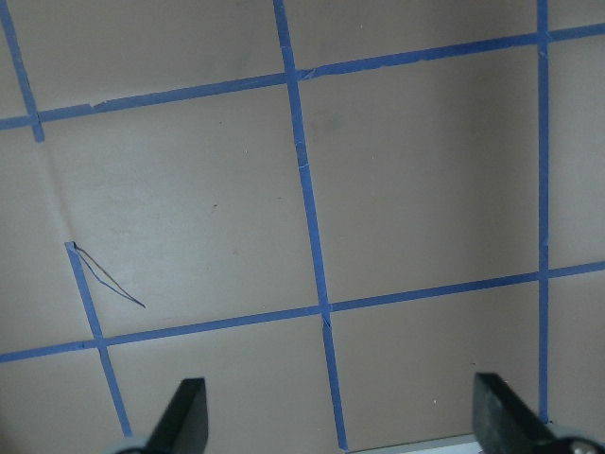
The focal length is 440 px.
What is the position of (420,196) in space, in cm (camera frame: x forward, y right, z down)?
(44.8, 11.8, -3.1)

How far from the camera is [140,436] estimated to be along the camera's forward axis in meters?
0.516

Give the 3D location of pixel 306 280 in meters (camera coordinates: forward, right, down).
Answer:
(0.468, 0.002, 0.057)

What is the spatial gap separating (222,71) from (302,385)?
13.68 inches

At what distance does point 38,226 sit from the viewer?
44.3 centimetres

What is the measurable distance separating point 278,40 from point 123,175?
0.649ft

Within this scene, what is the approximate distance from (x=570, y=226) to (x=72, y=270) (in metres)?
0.524

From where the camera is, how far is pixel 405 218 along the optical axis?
1.490ft

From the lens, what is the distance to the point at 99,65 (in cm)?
40.4

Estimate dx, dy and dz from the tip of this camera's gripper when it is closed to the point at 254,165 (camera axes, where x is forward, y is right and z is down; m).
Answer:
(0.274, -0.061, -0.118)

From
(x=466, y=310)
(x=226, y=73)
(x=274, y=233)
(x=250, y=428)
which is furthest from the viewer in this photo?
(x=250, y=428)

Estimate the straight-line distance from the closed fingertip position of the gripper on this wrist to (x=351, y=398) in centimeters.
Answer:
38.0

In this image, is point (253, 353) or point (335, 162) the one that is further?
point (253, 353)

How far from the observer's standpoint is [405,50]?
0.410 metres

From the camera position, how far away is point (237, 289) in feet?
1.538

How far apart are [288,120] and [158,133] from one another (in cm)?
12.6

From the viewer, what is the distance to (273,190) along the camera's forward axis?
44.1cm

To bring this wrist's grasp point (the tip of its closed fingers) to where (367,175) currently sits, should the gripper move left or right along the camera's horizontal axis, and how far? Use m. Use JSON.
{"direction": "right", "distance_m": 0.051}

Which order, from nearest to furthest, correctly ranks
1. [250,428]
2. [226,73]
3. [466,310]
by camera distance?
[226,73] < [466,310] < [250,428]

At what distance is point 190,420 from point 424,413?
1.514 feet

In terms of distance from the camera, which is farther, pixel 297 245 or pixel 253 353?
pixel 253 353

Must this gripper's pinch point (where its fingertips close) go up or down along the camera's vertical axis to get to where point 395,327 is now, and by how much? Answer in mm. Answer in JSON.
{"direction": "down", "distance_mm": 54}

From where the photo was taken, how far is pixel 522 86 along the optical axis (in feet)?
1.385

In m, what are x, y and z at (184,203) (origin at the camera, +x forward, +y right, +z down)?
(0.442, -0.120, -0.023)

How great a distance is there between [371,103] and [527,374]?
36.0 cm

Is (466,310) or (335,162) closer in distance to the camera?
(335,162)

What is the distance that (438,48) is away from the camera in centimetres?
41.1
